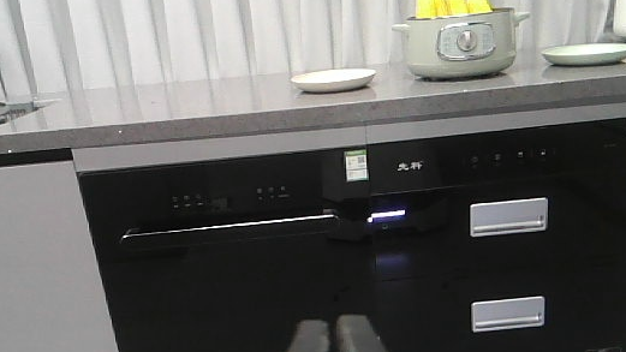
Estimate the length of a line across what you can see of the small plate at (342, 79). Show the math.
Actual span ≈ 17.1 cm
Opposite edges: (296, 85), (374, 75)
Apparent span = √((374 − 296)² + (85 − 75)²) = 79 px
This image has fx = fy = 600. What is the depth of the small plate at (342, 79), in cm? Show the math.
Distance = focal length × actual span ÷ apparent span = 600 × 17.1 ÷ 79 = 129.9 cm
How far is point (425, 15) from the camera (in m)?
1.352
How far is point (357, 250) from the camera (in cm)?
128.7
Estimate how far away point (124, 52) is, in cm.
175.5
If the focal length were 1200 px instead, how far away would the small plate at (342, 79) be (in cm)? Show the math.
Distance = focal length × actual span ÷ apparent span = 1200 × 17.1 ÷ 79 = 259.7 cm
